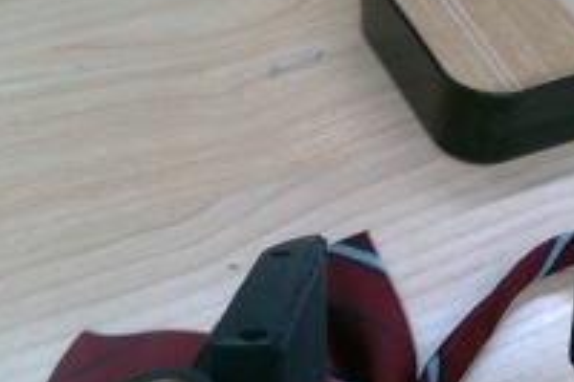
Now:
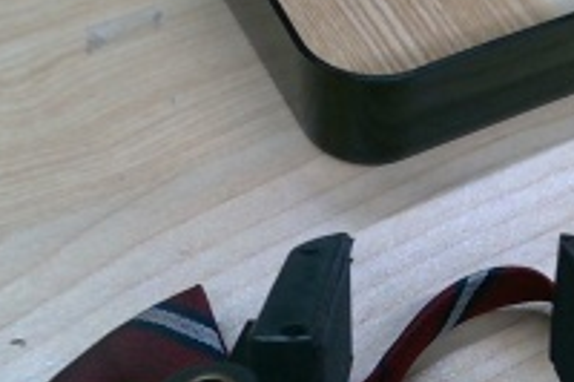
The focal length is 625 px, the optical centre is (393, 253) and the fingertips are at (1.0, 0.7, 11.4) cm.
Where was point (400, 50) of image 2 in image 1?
[505, 81]
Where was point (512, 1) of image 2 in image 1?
out of view
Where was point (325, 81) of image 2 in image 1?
[455, 99]
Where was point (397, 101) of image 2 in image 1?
[505, 117]
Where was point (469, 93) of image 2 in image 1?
[559, 112]
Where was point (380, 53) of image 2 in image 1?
[492, 82]
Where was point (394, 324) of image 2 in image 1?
[495, 276]
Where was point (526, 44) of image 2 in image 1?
out of view
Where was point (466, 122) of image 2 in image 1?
[553, 137]
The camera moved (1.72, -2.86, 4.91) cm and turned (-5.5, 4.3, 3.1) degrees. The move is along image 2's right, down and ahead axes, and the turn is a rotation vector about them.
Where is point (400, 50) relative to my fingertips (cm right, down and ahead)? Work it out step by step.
Same point in image 1: (505, 81)
Lens distortion: small
Without the rotation = (505, 81) rotated by (5.5, -4.3, -3.1) degrees = (449, 12)
Parallax in x = 449 - 400 = 49 px
Pixels from centre = 449 - 393 = 56 px
Depth = (focal length · move right - pixels from centre · move ahead) / parallax = (625 · 1.72 - 56 · 4.91) / 49 = (1075 - 274.96) / 49 = 800.04 / 49 = 16.3 cm
Right of the camera = (x - centre x) · depth / focal length = (400 - 393) · 16.3 / 625 = 0.2 cm
Down from the camera = (y - centre y) · depth / focal length = (50 - 253) · 16.3 / 625 = -5.3 cm
From the fingertips = (right, down, depth) - fingertips = (0.2, -5.3, 16.3) - (1.0, 0.7, 11.4) = (-0.8, -6.0, 4.9) cm
Would closing now pinch that exact spot? no
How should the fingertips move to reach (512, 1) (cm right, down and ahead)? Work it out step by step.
Same point in image 1: out of view, so can't triangulate
Estimated depth ≈ 17.8 cm
Right of the camera = (x - centre x) · depth / focal length = (512 - 393) · 17.8 / 625 = 3.4 cm
Down from the camera = (y - centre y) · depth / focal length = (1 - 253) · 17.8 / 625 = -7.2 cm
From the fingertips = (right, down, depth) - fingertips = (3.4, -7.2, 17.8) - (1.0, 0.7, 11.4) = (2.4, -7.9, 6.4) cm
Would closing now pinch that exact spot? no
